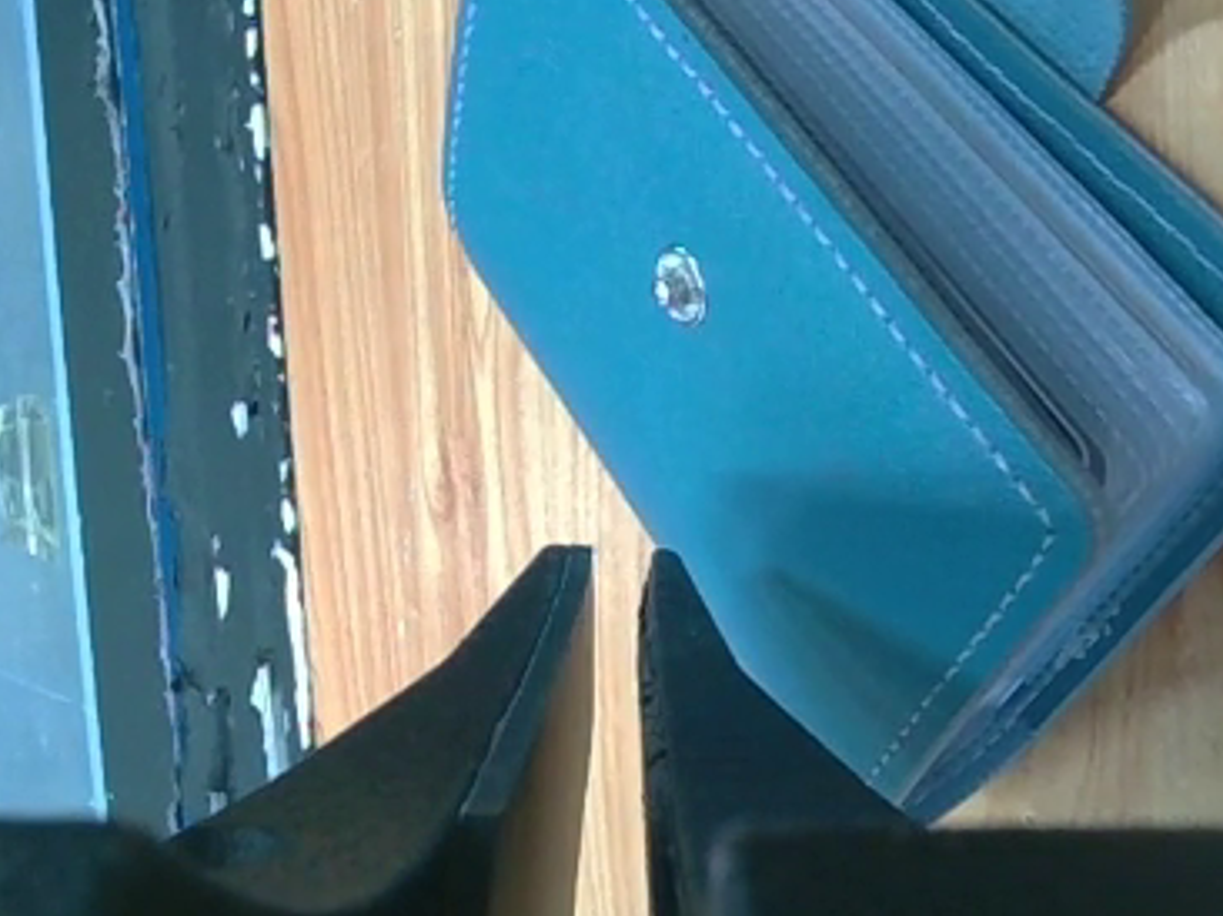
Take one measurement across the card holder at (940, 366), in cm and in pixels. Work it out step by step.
Actual size ≈ 7.5 cm
Opposite edges: (572, 415), (1117, 52)
Size in pixels = √((1117 - 572)² + (415 - 52)²) = 655 px
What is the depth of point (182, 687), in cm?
35.4
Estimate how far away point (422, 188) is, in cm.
25.6
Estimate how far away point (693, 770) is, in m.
0.09
